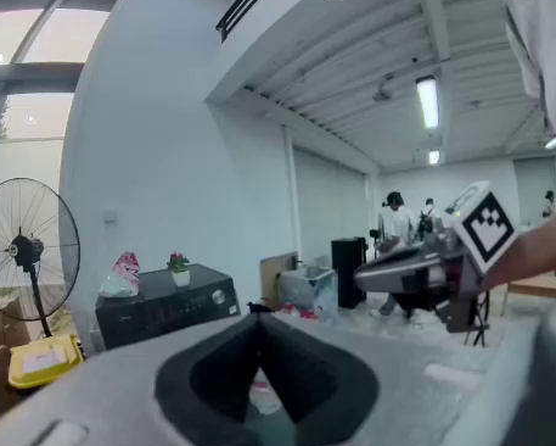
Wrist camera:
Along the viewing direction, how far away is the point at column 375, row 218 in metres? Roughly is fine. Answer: 4.8
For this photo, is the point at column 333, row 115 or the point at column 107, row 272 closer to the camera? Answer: point at column 107, row 272
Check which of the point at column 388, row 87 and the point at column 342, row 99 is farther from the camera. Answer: point at column 342, row 99
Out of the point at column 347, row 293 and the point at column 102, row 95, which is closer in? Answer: point at column 102, row 95
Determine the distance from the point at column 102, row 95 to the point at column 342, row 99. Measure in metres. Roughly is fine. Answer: 2.5
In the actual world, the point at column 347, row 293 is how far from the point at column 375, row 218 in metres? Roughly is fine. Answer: 3.0
